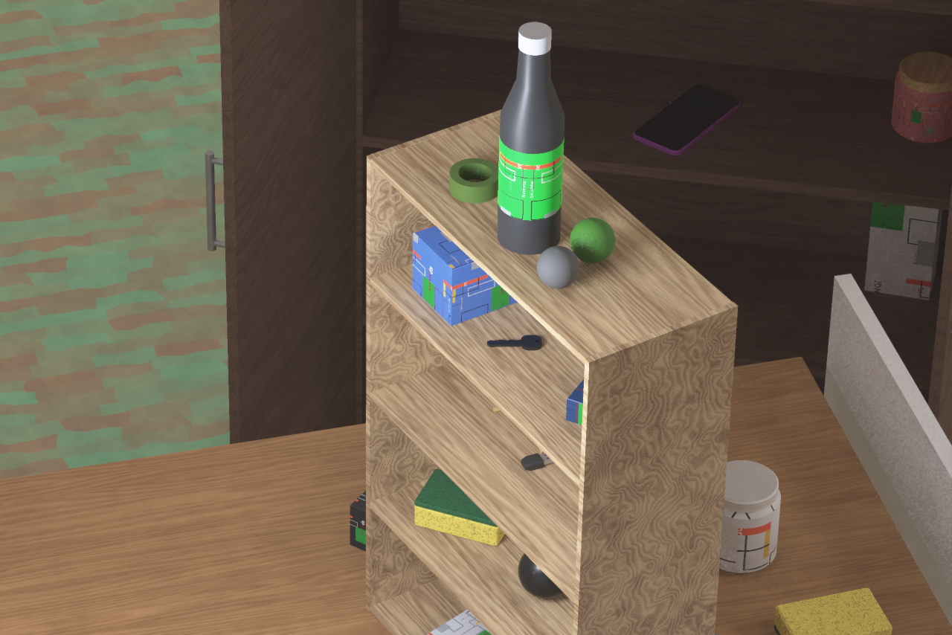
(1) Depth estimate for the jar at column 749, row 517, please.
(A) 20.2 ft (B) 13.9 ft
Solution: B
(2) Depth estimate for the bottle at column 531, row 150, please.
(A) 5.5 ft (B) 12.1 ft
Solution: B
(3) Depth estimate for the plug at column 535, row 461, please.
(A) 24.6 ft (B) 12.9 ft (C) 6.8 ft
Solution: B
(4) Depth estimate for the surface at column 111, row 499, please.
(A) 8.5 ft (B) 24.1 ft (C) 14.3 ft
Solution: C
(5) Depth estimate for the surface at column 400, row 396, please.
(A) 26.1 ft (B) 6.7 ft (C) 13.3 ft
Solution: C
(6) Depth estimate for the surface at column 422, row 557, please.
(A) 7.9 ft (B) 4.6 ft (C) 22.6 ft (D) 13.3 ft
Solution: D
